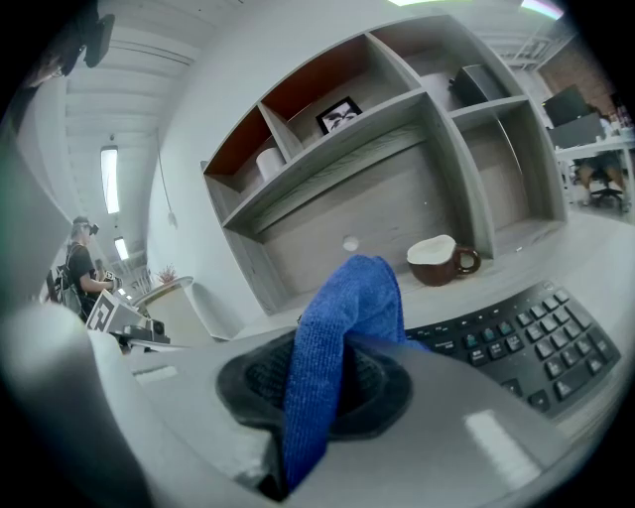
Of the spot at pixel (310, 293) and the cloth at (338, 327), the lower depth value goes to the cloth at (338, 327).
In the real scene, the cloth at (338, 327) and the spot at pixel (201, 211) are separated by 100 cm, point to point.
In camera coordinates, the spot at pixel (233, 178) has a depth of 50 cm.
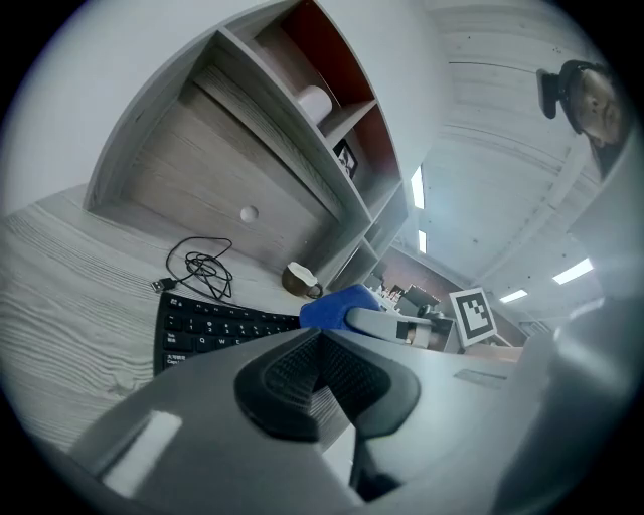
Of the cloth at (336, 305) and the keyboard at (201, 326), the lower depth value goes to the keyboard.
In the real scene, the cloth at (336, 305) and the keyboard at (201, 326) are separated by 15 cm, point to point.
In camera coordinates, the spot at pixel (398, 327) has a depth of 15 cm.
